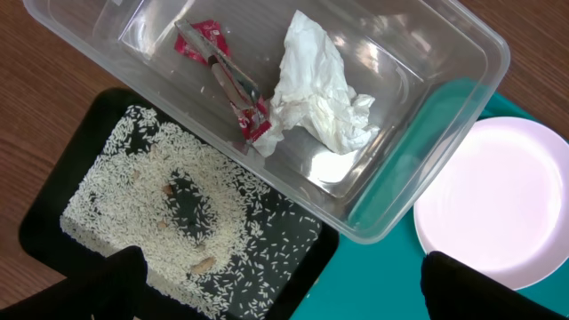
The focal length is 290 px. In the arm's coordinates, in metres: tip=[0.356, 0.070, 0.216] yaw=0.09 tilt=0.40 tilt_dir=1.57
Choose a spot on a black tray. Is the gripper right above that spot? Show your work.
Black tray: pixel (48, 244)
Spot straight below the gripper: (276, 180)
Offset right in the image ~ -0.236 m
Offset up in the image ~ -0.067 m
Image right, in the arm's axes = (cos(yaw), sin(yaw)) = (cos(0.09), sin(0.09)) = (0.996, 0.090)
Image up, in the arm's axes = (-sin(yaw), cos(yaw)) = (-0.090, 0.996)
Move = offset right * image right + offset up * image up = -0.236 * (0.996, 0.090) + (-0.067) * (-0.090, 0.996) = (-0.229, -0.088) m
Target = tip + move = (0.356, 0.070) + (-0.229, -0.088) = (0.127, -0.018) m
Length of the move = sqrt((-0.229)**2 + (-0.088)**2) = 0.245 m
Lined up (within 0.02 m)? 0.245 >= 0.02, so no
